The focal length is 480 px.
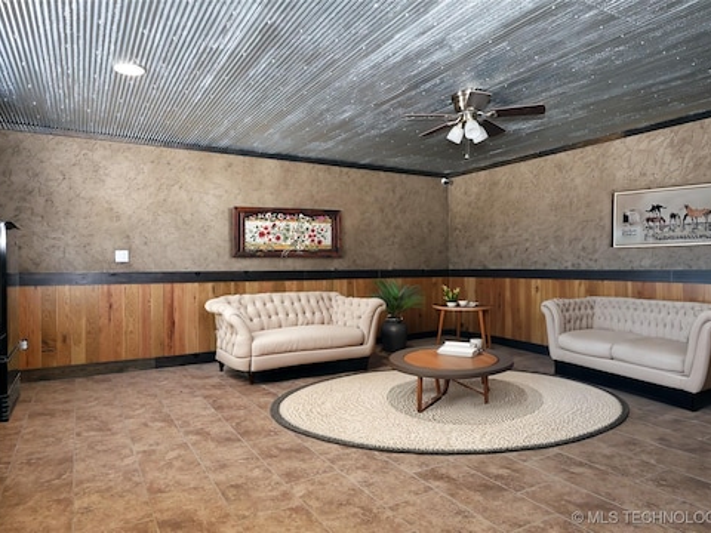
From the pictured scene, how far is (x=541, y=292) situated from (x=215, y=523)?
511 centimetres

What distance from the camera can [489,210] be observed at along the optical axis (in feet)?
22.6

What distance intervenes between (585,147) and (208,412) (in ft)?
16.1

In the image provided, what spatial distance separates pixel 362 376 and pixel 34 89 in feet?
12.3

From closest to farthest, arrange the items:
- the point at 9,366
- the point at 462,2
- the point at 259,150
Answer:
the point at 462,2 < the point at 9,366 < the point at 259,150

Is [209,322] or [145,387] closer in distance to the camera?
[145,387]

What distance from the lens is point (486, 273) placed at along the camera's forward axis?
6.97m

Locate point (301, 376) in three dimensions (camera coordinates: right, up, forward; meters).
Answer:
(-0.55, -1.09, 4.75)

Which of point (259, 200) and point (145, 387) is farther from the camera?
point (259, 200)

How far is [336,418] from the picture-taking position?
351 centimetres

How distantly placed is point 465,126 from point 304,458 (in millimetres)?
2783

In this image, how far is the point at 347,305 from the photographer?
5.42 meters

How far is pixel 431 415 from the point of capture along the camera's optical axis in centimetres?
357

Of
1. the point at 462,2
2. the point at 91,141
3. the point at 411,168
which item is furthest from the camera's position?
the point at 411,168

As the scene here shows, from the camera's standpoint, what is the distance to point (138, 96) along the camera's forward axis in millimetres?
3875

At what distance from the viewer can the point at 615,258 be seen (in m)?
5.45

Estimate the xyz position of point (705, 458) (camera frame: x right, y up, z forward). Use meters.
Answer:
(2.01, -1.10, 2.91)

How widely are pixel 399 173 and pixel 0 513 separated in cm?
592

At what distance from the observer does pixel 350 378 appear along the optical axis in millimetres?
4671

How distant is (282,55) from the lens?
3183mm

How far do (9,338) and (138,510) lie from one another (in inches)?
105

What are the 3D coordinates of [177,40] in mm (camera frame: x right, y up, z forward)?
(-1113, 1404, 2926)
